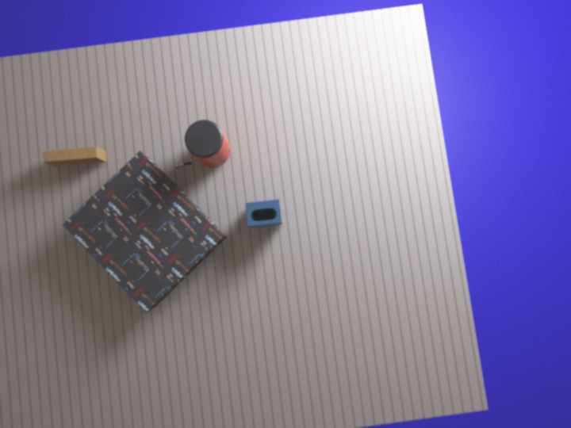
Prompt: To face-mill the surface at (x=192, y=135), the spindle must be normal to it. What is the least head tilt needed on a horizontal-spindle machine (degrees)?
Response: 90

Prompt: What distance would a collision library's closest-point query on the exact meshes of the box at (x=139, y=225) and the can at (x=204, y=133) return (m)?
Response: 0.070

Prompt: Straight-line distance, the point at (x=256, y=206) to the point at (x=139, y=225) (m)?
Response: 0.237

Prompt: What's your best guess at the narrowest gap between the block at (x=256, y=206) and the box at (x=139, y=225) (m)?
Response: 0.052

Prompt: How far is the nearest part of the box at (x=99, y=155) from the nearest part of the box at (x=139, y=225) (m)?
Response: 0.052

